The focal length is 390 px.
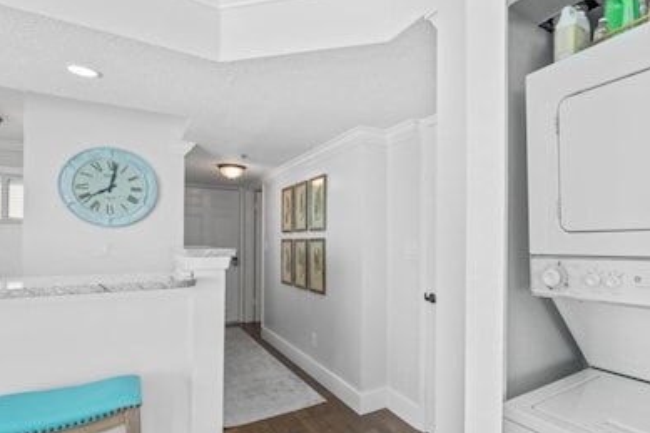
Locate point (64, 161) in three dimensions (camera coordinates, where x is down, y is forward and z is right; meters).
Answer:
(-0.33, 3.05, -1.66)

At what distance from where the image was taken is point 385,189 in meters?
3.28

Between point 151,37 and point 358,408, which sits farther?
point 358,408

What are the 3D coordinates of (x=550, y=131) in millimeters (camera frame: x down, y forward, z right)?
(-217, 934, 581)

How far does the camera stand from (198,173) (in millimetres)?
5509

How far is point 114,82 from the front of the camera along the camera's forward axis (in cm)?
240

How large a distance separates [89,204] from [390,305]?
226cm

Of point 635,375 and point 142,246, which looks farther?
point 142,246

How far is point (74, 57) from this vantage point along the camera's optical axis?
2133 millimetres

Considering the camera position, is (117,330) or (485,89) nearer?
(485,89)

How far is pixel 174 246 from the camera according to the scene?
321 cm

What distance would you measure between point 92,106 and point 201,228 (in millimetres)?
3662

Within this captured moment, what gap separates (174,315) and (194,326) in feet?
0.40

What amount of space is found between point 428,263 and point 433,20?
1.72 meters

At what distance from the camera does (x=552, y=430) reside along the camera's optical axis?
0.77 m

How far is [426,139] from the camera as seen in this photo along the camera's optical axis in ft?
9.05

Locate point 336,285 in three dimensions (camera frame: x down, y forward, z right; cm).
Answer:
(64, 357, 15)

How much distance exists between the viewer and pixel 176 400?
6.51ft

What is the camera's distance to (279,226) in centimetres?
513

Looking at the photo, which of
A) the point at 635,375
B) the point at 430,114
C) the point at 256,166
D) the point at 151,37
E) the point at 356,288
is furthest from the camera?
the point at 256,166

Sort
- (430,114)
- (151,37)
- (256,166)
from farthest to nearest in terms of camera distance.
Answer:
(256,166) > (430,114) > (151,37)

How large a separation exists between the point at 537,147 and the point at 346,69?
4.24 feet

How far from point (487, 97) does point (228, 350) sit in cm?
507
